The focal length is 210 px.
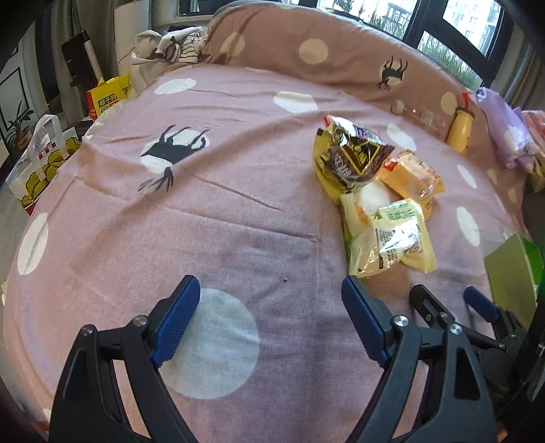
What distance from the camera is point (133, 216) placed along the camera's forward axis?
133 mm

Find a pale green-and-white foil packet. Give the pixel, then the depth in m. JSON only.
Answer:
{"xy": [391, 239], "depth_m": 0.140}

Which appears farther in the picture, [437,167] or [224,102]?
[437,167]

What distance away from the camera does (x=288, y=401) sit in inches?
3.50

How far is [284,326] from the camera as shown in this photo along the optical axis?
11.8cm

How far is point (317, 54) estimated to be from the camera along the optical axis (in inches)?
14.05

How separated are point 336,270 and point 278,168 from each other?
10.6cm

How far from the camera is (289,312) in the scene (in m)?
0.12

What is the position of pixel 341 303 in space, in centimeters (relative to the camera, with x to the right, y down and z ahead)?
(4.7, 5.5, 13.1)

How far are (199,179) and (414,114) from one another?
20.08 inches

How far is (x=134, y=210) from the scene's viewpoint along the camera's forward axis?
5.29 inches

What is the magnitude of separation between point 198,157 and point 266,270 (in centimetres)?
11.3

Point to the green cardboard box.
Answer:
(510, 273)

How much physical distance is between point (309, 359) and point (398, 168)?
0.20m

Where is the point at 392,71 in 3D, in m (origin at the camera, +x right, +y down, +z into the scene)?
(0.287, -0.366, 0.344)

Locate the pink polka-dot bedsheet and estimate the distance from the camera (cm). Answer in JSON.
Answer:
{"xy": [221, 218], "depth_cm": 15.2}

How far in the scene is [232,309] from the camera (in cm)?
11.8

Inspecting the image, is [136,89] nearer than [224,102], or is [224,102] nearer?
[224,102]

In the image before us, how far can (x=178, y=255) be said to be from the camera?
0.13 metres

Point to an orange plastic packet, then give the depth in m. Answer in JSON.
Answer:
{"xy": [413, 177], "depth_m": 0.187}

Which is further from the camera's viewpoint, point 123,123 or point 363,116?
point 363,116

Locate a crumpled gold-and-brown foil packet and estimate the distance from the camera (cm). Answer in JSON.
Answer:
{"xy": [350, 157], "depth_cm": 15.7}
